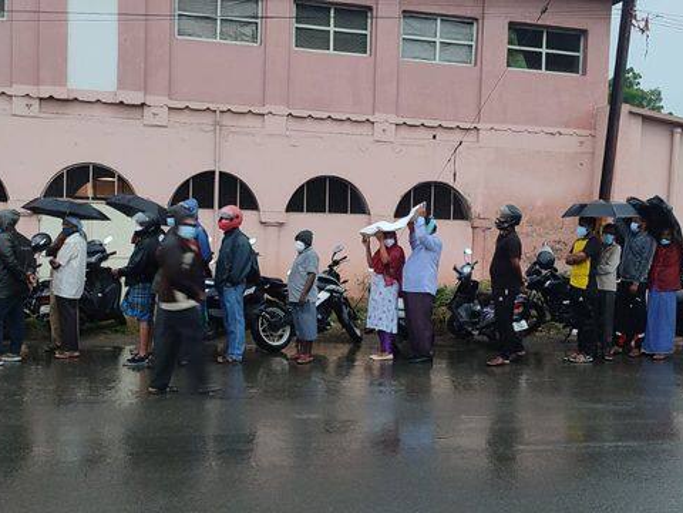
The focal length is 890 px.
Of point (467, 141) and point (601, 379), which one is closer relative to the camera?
point (601, 379)

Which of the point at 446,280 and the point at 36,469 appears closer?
the point at 36,469

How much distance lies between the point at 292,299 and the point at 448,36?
28.0 feet

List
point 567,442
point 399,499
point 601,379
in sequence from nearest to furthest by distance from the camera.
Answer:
point 399,499
point 567,442
point 601,379

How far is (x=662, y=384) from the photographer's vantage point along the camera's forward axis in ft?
29.2

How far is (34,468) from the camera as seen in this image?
5688 mm

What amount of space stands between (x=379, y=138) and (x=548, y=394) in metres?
8.81

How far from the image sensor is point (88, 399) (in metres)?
7.85

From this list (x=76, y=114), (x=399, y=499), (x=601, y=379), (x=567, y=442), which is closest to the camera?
(x=399, y=499)

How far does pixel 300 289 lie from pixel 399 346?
1981 millimetres

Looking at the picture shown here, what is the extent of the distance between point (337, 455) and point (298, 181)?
1036cm

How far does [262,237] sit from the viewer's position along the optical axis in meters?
15.9

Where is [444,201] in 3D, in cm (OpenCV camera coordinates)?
(197, -104, 1688)

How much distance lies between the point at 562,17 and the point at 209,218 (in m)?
7.76

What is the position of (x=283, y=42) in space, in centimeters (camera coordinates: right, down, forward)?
(-101, -378, 1587)

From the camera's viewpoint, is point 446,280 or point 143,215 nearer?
point 143,215

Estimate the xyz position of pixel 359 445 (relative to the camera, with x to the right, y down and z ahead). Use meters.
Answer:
(0.13, 1.33, 6.32)

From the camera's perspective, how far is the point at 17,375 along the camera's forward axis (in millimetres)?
8992

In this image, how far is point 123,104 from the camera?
15.2 meters

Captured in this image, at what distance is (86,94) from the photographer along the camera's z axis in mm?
15025

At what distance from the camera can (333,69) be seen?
16150 millimetres

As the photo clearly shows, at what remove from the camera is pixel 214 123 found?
15.6 metres

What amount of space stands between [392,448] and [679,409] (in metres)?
2.95
